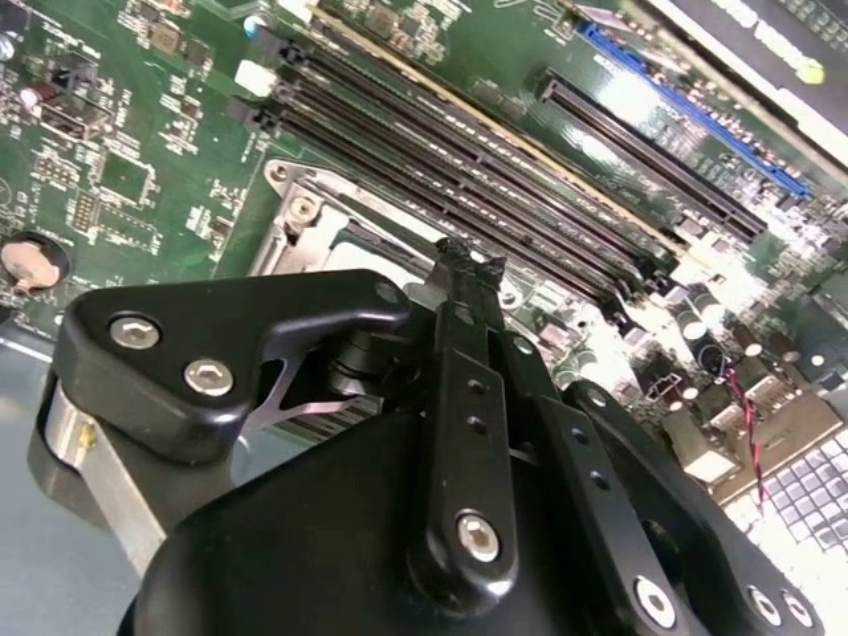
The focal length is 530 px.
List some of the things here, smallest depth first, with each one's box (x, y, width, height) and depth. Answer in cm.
- green computer motherboard: [0, 0, 848, 417]; 17.4 cm
- red and black wire: [723, 367, 43, 146]; 19.0 cm

